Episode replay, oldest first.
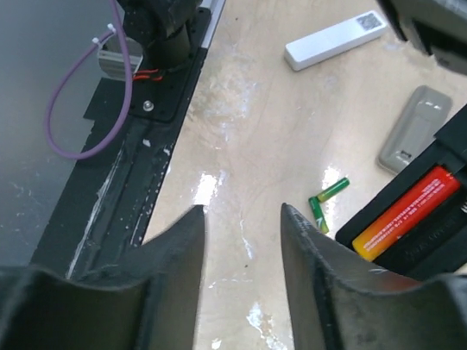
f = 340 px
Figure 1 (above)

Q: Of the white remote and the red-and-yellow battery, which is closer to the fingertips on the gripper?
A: red-and-yellow battery
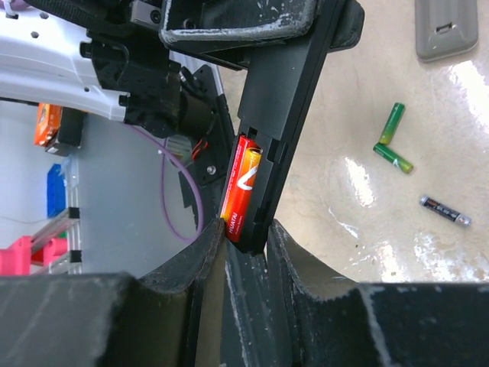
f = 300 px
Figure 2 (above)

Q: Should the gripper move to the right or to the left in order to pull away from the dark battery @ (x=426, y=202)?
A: left
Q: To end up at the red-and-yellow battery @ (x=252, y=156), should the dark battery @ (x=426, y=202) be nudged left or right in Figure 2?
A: left
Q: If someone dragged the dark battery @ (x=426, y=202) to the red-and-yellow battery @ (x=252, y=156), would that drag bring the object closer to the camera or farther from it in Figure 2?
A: closer
